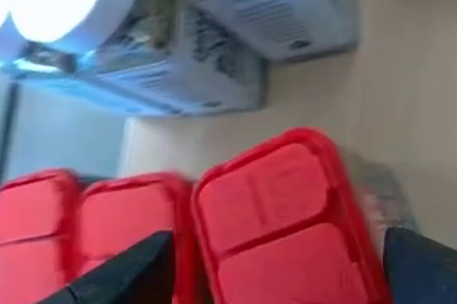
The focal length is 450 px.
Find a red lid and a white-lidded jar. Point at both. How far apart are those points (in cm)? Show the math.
Red lid: at (299, 286), depth ≈ 11.3 cm
White-lidded jar: at (101, 7), depth ≈ 12.9 cm
Difference in the image plane ≈ 9.3 cm
Depth difference = 12.9 - 11.3 = 1.6 cm
Straight-line distance = √(difference in the image plane² + depth difference²) = √(9.3² + 1.6²) = 9.4 cm
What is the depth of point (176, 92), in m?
0.19
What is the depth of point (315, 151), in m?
0.12
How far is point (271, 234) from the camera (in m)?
0.12
